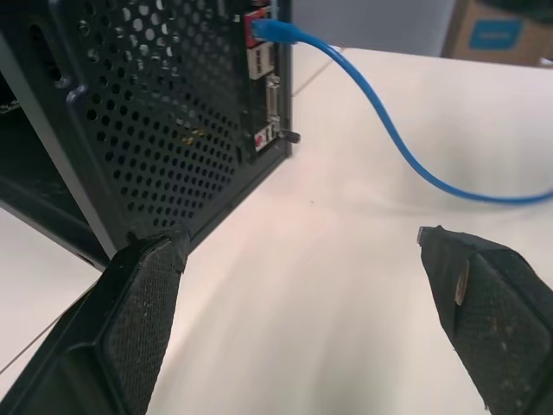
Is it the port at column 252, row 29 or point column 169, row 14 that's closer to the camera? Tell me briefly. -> Point column 169, row 14, it seems.
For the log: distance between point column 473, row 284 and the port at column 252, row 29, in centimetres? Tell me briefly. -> Best guess: 20.4 cm.
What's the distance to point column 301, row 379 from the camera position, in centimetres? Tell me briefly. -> I'd say 17.9 cm.
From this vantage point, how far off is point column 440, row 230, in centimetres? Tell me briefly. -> I'd say 9.3 cm.
